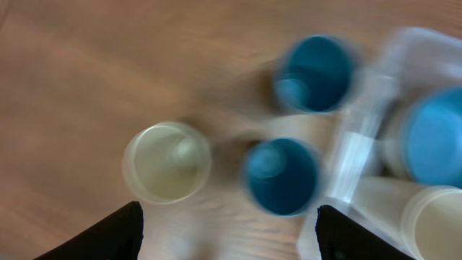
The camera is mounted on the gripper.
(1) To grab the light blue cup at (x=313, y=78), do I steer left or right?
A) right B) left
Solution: A
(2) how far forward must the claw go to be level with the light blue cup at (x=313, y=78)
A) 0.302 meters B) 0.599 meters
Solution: A
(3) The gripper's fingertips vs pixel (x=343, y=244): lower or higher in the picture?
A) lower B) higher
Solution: B
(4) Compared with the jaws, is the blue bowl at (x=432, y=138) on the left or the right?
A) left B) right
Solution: B
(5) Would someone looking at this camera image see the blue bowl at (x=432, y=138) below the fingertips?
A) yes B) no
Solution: B
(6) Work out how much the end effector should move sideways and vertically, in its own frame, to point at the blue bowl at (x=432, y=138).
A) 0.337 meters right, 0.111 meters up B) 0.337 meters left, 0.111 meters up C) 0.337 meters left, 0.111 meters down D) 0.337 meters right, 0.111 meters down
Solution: D
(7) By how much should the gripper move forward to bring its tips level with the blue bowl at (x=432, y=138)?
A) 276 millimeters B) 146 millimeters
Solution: A
